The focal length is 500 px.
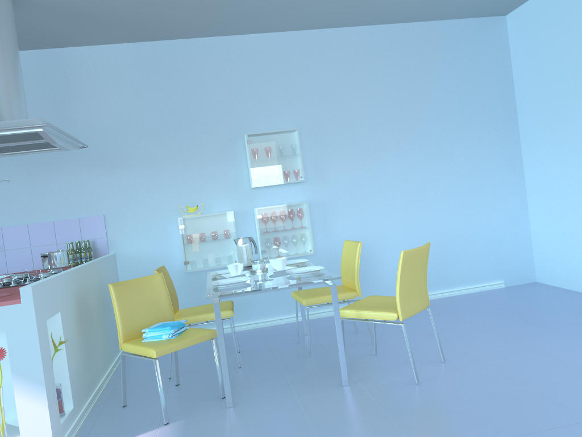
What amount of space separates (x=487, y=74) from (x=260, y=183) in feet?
7.77

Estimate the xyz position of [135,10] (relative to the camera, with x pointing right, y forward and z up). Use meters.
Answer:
(-1.09, 3.54, 1.46)

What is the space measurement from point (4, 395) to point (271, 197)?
97.1 inches

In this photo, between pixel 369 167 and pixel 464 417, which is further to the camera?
pixel 369 167

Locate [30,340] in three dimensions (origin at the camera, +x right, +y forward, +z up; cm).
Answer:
(-114, 220, -53)

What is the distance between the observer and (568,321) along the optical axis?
3389 millimetres

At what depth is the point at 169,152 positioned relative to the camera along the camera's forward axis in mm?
4211

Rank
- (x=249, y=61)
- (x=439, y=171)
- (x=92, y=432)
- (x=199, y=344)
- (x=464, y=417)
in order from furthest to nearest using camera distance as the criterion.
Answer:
(x=439, y=171)
(x=249, y=61)
(x=199, y=344)
(x=92, y=432)
(x=464, y=417)

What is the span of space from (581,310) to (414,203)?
1570 mm

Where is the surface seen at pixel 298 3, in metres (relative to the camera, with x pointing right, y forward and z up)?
(0.06, 3.79, 1.61)

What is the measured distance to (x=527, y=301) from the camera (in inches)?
160

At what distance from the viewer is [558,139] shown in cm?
416

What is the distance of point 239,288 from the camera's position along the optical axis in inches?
109

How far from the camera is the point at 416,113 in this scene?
14.9 feet

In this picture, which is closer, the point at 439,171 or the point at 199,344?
the point at 199,344

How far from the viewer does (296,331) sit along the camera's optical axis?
3.70m

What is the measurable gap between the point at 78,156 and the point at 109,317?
1.37 meters

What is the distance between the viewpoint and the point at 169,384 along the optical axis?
312 centimetres

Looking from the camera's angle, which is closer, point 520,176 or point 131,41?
point 131,41

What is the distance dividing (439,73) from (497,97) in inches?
24.0

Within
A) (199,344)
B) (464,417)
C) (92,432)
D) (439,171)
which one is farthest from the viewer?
(439,171)

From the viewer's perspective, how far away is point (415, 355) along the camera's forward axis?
10.1 ft

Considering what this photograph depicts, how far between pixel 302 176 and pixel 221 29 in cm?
137
